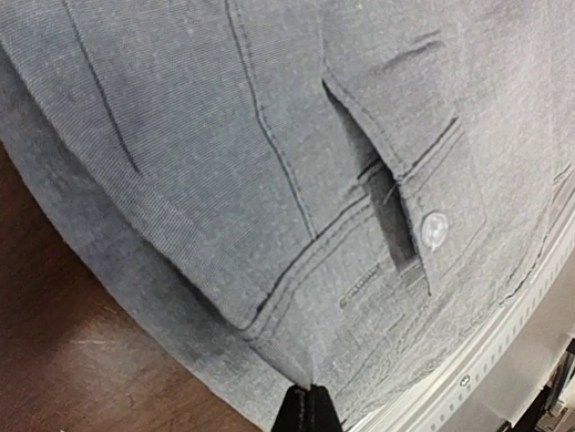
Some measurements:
Which lies at a shorter distance from the camera: the white button at (434, 227) or pixel (132, 291)?
(a) pixel (132, 291)
(b) the white button at (434, 227)
(a) pixel (132, 291)
Give me the range from the camera to pixel (253, 132).
(a) 5.5 cm
(b) 9.3 cm
(b) 9.3 cm
Tell me how far into the scene pixel (540, 302) sits, measured from the camera.
(a) 7.9 cm
(b) 15.3 cm
(c) 29.5 cm
(d) 57.0 cm
(c) 29.5 cm
Pixel (67, 117) is how far from the camera?
(a) 6.9 cm
(b) 3.6 cm
(c) 13.2 cm
(d) 25.5 cm
(a) 6.9 cm
Estimate how far from the lens pixel (235, 384) is.
(a) 2.8 cm
(b) 5.7 cm
(c) 23.3 cm
(d) 11.5 cm
(d) 11.5 cm
For pixel (410, 245) and pixel (62, 339), whose distance to the camera is larger?
(a) pixel (62, 339)
(b) pixel (410, 245)
(b) pixel (410, 245)
Measure the white button at (434, 227) to pixel (67, 117), straight line.
(a) 21.4 cm
(b) 35.9 cm
(c) 12.7 cm
(d) 60.2 cm
(c) 12.7 cm
Pixel (62, 339) to pixel (410, 245), how far?
(a) 12.3 cm
(b) 6.1 cm
(c) 24.5 cm
(d) 3.1 cm
(a) 12.3 cm
